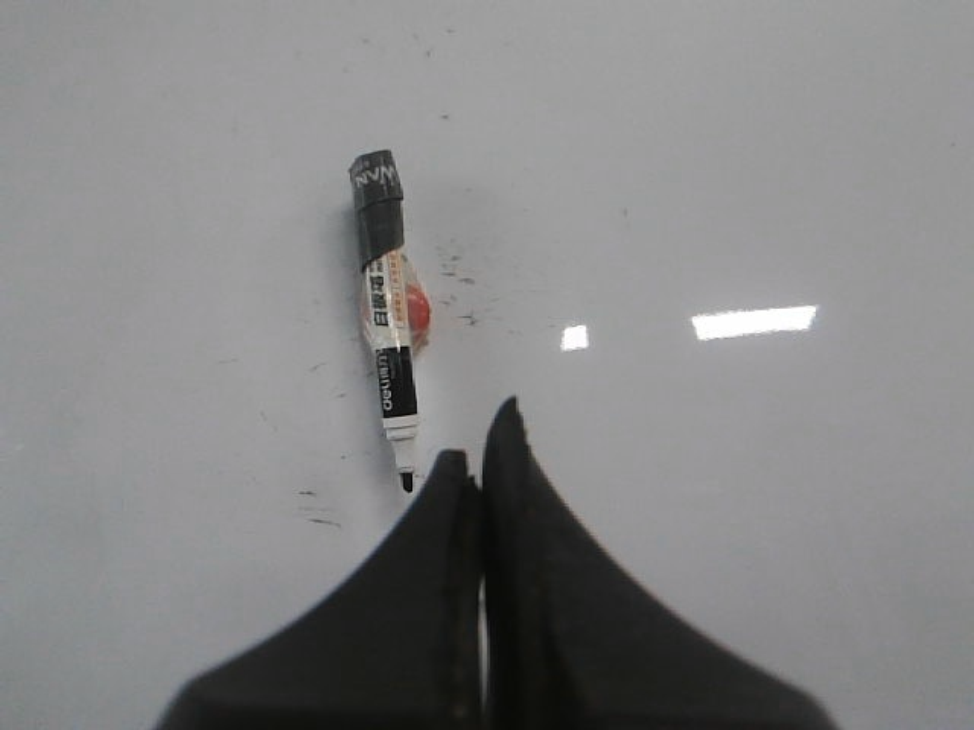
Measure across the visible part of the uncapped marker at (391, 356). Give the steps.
Physical span ≈ 14.1 cm
Endpoints: (373, 153), (403, 489)
Span in pixels = √((403 - 373)² + (489 - 153)²) = 337 px
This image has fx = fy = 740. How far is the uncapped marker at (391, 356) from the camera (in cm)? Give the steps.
Depth = focal length · physical span / span in pixels = 740 · 14.1 / 337 = 31.0 cm
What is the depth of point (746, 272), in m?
0.324
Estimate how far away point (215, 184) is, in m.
0.340
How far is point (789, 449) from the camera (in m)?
0.314
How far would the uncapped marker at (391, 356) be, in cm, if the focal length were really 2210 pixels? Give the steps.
Depth = focal length · physical span / span in pixels = 2210 · 14.1 / 337 = 92.5 cm
